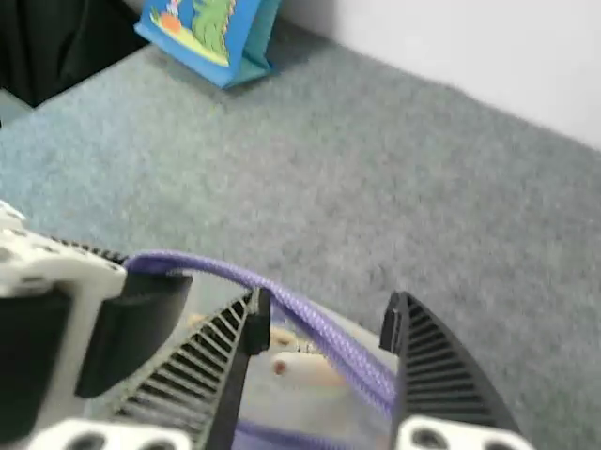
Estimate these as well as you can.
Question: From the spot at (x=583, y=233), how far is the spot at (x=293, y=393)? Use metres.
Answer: 0.257 metres

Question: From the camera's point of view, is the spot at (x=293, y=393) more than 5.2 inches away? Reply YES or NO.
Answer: YES

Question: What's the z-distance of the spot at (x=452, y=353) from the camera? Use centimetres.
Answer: 9.9 centimetres

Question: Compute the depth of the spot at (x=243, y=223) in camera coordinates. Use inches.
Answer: 15.6 inches

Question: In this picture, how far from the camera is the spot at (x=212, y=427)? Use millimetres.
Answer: 81 millimetres

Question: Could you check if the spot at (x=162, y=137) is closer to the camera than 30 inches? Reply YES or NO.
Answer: YES

